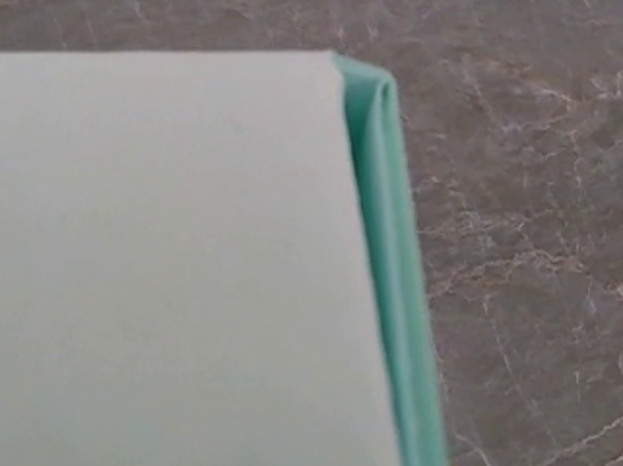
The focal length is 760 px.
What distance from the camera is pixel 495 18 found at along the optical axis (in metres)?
0.285

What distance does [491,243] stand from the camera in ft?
0.847

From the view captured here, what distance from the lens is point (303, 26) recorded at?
26.4 cm

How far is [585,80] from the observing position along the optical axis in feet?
0.944

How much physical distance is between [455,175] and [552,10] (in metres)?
0.087

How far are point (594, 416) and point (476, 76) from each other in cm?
12.5

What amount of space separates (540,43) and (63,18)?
0.174 meters

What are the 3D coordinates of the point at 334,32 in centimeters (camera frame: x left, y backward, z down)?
(-0.8, -26.6, -7.1)

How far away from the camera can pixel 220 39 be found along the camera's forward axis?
254 millimetres

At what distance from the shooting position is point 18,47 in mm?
236

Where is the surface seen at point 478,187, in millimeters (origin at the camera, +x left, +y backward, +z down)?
(-58, -263, -16)

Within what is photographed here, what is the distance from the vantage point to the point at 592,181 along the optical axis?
0.905ft

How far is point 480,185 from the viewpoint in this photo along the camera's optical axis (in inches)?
10.37

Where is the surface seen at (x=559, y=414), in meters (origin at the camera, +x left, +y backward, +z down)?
(-0.081, -0.248, 0.059)

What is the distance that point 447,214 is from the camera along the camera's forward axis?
0.844 feet
